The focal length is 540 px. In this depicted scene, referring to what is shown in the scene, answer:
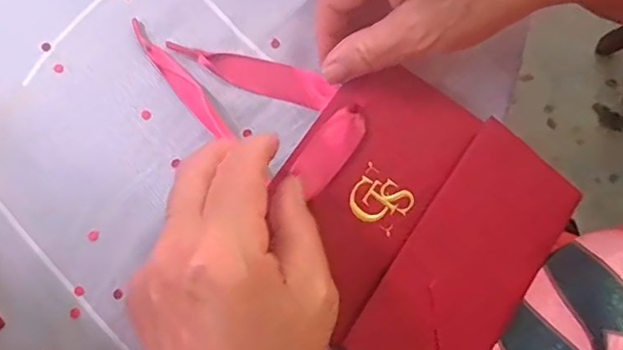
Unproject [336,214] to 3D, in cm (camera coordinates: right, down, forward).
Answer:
(1.2, 2.0, 27.9)

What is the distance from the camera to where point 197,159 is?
228mm

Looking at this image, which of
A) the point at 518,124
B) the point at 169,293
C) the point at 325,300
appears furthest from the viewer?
the point at 518,124

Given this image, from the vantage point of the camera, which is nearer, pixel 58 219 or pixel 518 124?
pixel 58 219

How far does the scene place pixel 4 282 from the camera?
0.907 ft

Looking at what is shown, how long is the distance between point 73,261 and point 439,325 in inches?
7.52

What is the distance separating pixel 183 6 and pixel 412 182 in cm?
16.4

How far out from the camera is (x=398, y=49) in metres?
0.26

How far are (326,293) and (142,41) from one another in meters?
0.18

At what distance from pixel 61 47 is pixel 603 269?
303mm

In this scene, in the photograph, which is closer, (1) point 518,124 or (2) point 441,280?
(2) point 441,280

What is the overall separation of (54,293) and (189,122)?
115 mm

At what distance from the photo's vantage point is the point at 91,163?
0.953ft

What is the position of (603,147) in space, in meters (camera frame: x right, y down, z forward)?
(0.650, -0.066, 1.284)

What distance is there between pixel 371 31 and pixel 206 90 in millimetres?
97

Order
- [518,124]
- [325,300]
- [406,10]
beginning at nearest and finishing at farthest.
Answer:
[325,300] → [406,10] → [518,124]

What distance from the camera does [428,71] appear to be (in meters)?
0.32

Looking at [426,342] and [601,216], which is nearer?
[426,342]

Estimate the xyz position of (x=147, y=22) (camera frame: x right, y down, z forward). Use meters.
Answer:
(-0.095, -0.089, 0.302)

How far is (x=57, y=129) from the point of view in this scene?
0.956ft

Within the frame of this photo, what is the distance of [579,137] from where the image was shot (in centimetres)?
127.9

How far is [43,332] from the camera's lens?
27.4 centimetres

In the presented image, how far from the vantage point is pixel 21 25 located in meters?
0.30
